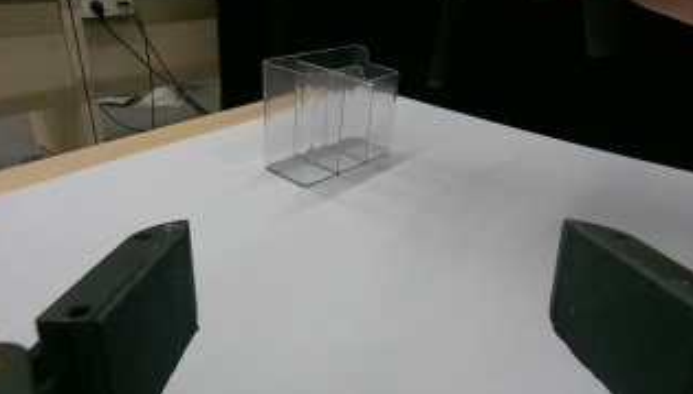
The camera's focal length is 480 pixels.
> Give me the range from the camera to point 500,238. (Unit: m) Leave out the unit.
0.386
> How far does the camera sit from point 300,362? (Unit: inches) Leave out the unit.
10.1
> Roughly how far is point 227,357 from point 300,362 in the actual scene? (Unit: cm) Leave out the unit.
3.9
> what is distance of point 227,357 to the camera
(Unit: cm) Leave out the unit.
25.5
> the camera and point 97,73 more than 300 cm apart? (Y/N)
N
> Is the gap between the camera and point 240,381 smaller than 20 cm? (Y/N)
N
